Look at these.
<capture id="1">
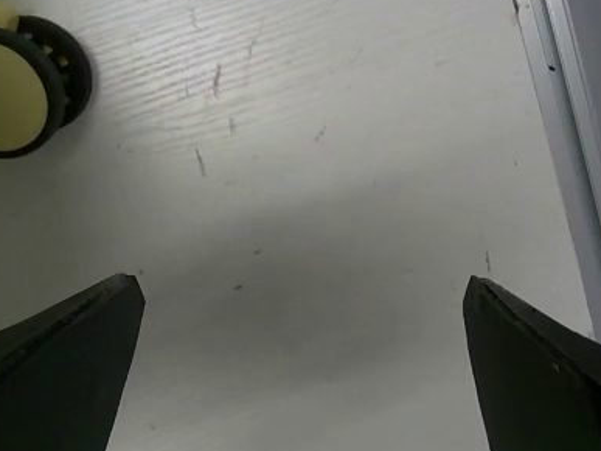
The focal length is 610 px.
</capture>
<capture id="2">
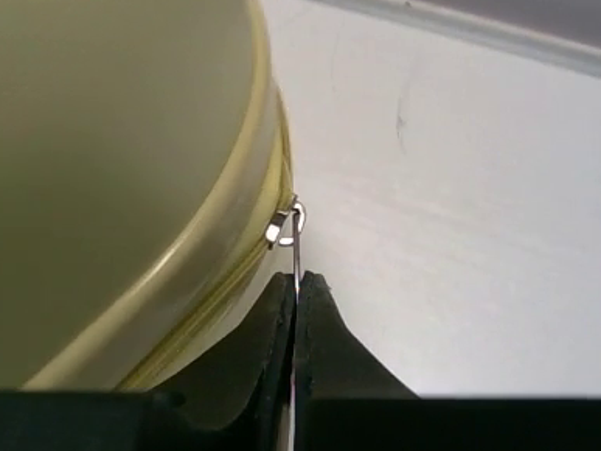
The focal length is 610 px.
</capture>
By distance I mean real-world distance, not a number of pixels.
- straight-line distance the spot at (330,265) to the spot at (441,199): 62mm
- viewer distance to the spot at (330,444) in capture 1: 351mm
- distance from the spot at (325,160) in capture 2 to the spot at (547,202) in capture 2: 106mm
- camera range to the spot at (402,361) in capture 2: 246mm
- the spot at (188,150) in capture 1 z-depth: 318mm
